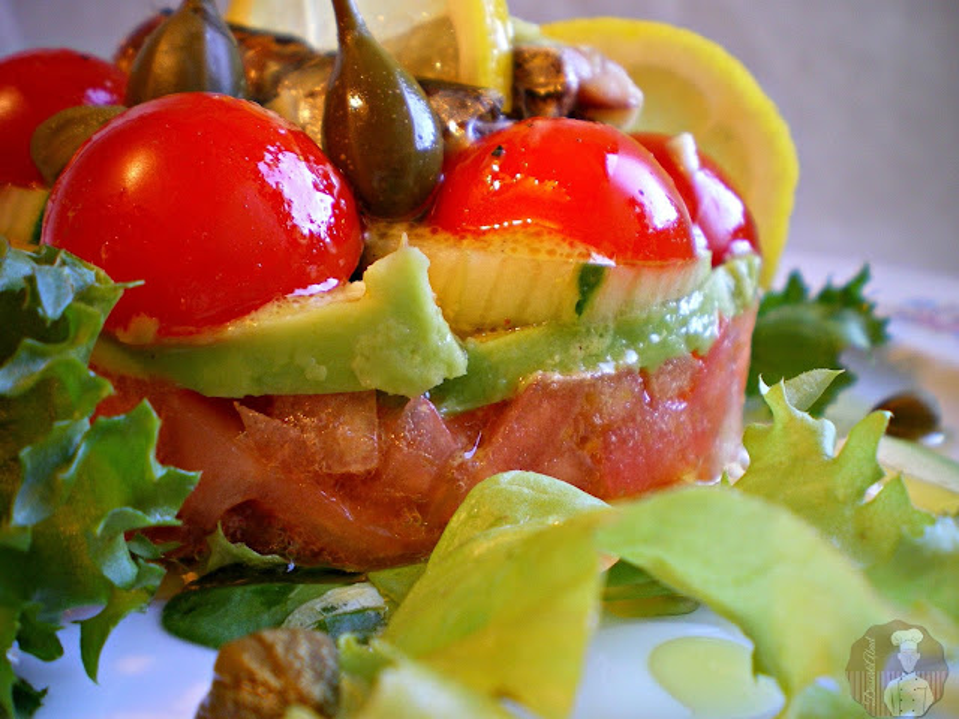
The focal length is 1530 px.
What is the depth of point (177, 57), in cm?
16.2
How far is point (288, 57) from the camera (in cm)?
17.9
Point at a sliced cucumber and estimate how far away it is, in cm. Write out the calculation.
Location: (532, 279)
Endpoints: (367, 252), (700, 285)
Span in pixels = sqrt((700 - 367)**2 + (285 - 252)**2) = 335 px
Actual span ~ 3.4 cm
Depth = focal length * actual span / span in pixels = 1530 * 3.4 / 335 = 15.5 cm
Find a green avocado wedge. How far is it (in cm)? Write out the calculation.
Location: (315, 343)
Endpoints: (96, 364), (447, 325)
Span in pixels = sqrt((447 - 96)**2 + (364 - 325)**2) = 353 px
Actual span ~ 3.4 cm
Depth = focal length * actual span / span in pixels = 1530 * 3.4 / 353 = 14.7 cm
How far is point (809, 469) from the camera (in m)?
0.14
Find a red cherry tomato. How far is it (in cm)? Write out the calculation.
Location: (204, 213)
Endpoints: (48, 207), (357, 219)
Span in pixels = sqrt((357 - 48)**2 + (219 - 207)**2) = 309 px
Actual span ~ 3.0 cm
Depth = focal length * actual span / span in pixels = 1530 * 3.0 / 309 = 14.9 cm
